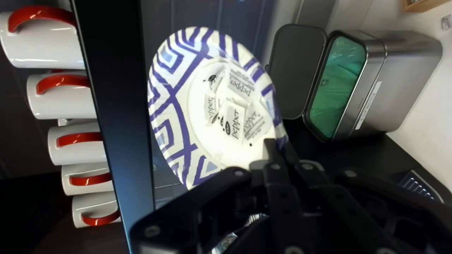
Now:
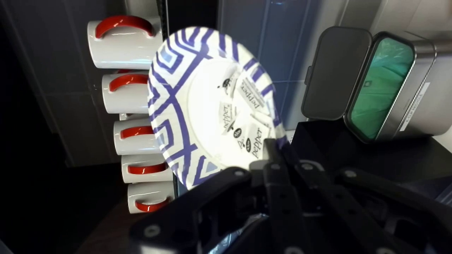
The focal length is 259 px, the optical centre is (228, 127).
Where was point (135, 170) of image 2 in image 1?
[78, 181]
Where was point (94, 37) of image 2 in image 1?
[6, 31]
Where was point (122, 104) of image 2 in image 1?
[52, 108]
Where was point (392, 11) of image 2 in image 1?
[346, 11]
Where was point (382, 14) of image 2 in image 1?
[336, 14]
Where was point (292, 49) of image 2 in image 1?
[250, 47]
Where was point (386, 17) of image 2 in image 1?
[341, 16]
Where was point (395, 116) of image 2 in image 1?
[351, 115]
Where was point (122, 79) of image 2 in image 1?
[50, 80]
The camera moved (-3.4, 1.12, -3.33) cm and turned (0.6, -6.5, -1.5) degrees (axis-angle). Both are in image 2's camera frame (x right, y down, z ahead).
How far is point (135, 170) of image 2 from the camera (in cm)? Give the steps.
Match in image 1: (78, 181)
Lens distortion: small
With the camera's turn undone = (78, 181) rotated by (-0.6, 6.5, 1.5) degrees = (113, 177)
Disparity in x = 113 - 135 = -22 px
Pixels from centre = 113 - 228 = -115 px
Depth = (focal length * move right - pixels from centre * move ahead) / disparity = (259 * (-3.4) - (-115) * (-3.33)) / (-22) = (-880.6 - 382.95) / (-22) = -1263.55 / (-22) = 57.4 cm
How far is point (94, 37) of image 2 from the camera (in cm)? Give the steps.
Match in image 1: (6, 31)
Lens distortion: small
With the camera's turn undone = (6, 31) rotated by (-0.6, 6.5, 1.5) degrees = (56, 37)
Disparity in x = 56 - 94 = -38 px
Pixels from centre = 56 - 228 = -172 px
Depth = (focal length * move right - pixels from centre * move ahead) / disparity = (259 * (-3.4) - (-172) * (-3.33)) / (-38) = (-880.6 - 572.76) / (-38) = -1453.36 / (-38) = 38.2 cm
